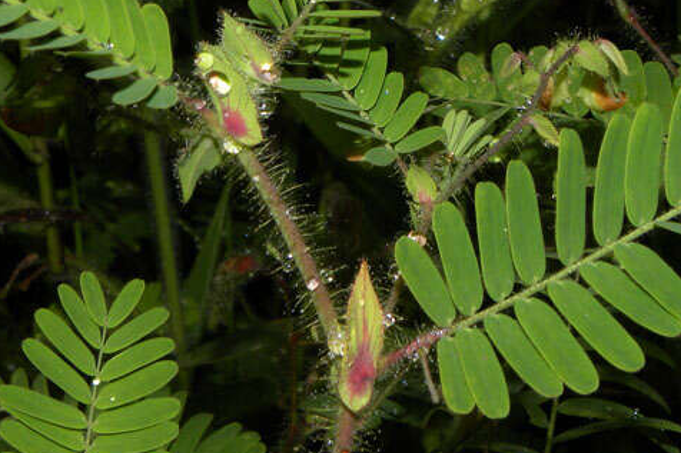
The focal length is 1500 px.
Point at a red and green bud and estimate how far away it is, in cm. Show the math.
Location: (361, 342)
Opposite edges: (355, 412), (365, 262)
Size in the image = √((365 - 355)² + (412 - 262)²) = 150 px
True size ≈ 1.2 cm
Distance from the camera = focal length · true size / size in the image = 1500 · 1.2 / 150 = 12.0 cm
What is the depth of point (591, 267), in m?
0.126
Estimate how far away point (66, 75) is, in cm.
16.7
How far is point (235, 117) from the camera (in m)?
0.128
